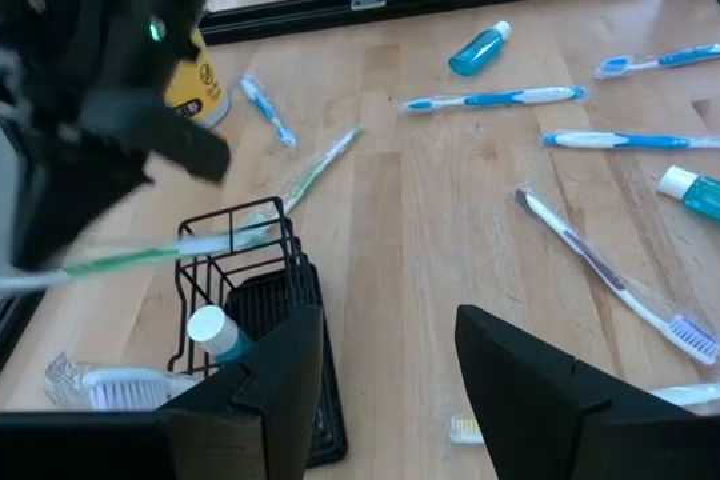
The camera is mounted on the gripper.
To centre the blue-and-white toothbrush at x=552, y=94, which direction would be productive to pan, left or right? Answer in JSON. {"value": "right"}
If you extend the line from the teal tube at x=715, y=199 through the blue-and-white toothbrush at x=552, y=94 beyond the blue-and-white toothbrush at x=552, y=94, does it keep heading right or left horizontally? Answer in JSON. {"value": "left"}
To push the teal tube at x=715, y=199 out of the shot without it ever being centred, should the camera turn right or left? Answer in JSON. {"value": "left"}
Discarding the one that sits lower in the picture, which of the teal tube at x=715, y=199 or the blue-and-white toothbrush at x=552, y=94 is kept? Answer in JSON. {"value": "the blue-and-white toothbrush"}
